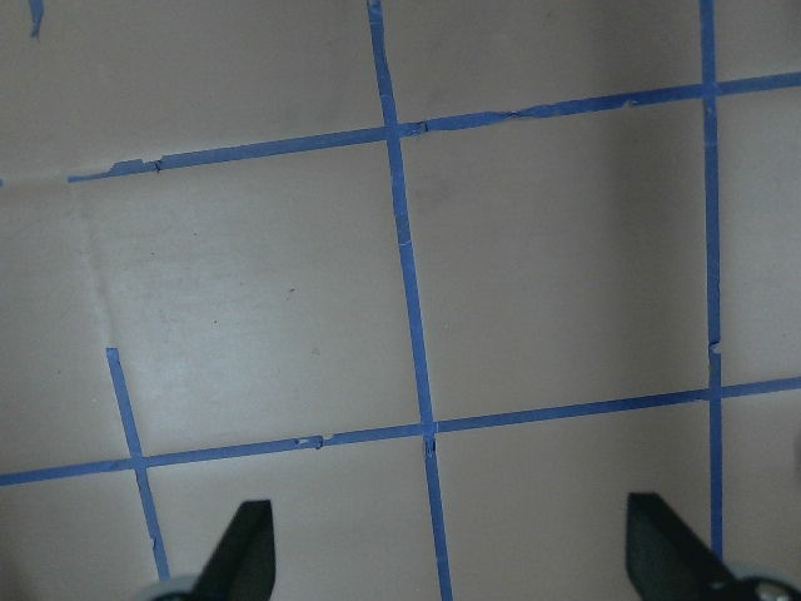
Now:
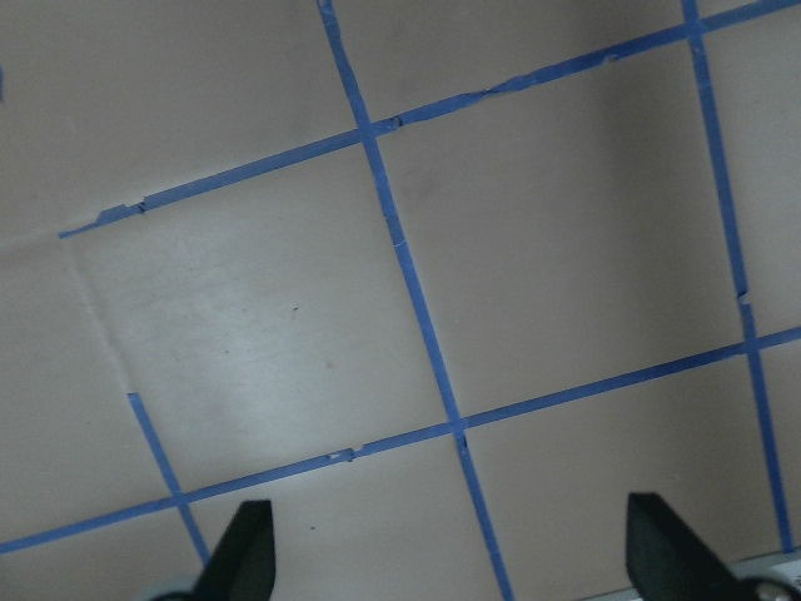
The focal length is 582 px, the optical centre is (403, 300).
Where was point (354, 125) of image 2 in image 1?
[382, 123]
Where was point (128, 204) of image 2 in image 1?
[145, 160]
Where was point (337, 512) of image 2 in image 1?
[296, 498]
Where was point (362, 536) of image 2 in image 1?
[317, 526]
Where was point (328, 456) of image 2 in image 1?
[297, 440]
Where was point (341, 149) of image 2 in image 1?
[364, 143]
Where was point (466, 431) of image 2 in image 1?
[436, 435]
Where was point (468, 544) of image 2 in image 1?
[420, 547]
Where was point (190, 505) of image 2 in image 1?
[148, 470]
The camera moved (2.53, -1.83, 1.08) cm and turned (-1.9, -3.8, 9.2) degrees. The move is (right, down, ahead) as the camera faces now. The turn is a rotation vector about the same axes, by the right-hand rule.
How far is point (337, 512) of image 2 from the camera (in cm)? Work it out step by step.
Match in image 1: (296, 498)
Lens distortion: small
With the camera's turn undone = (296, 498) rotated by (1.9, 3.8, -9.2) degrees = (367, 486)
Parallax in x = 367 - 337 = 30 px
Pixels from centre = 367 - 403 = -36 px
Depth = (focal length * move right - pixels from centre * move ahead) / parallax = (582 * 2.53 - (-36) * 1.08) / 30 = (1472.46 - (-38.88)) / 30 = 1511.34 / 30 = 50.4 cm
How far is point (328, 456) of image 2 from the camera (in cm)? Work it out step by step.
Match in image 1: (297, 440)
Lens distortion: small
With the camera's turn undone = (297, 440) rotated by (1.9, 3.8, -9.2) degrees = (359, 431)
Parallax in x = 359 - 328 = 31 px
Pixels from centre = 359 - 403 = -44 px
Depth = (focal length * move right - pixels from centre * move ahead) / parallax = (582 * 2.53 - (-44) * 1.08) / 31 = (1472.46 - (-47.52)) / 31 = 1519.98 / 31 = 49.0 cm
